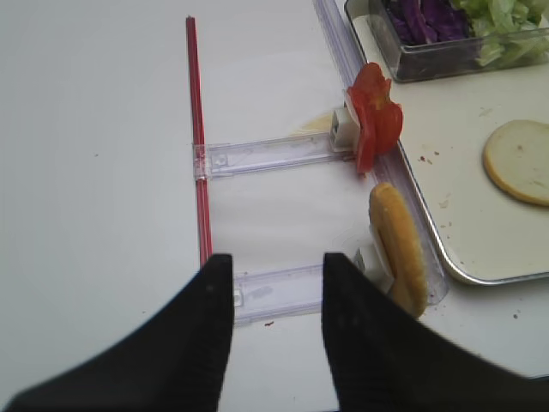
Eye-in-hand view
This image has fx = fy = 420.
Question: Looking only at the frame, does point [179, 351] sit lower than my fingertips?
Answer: yes

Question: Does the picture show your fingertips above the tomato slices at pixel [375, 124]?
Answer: no

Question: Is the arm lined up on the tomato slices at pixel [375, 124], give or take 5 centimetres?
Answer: no

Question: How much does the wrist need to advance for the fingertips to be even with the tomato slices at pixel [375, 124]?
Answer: 261 millimetres

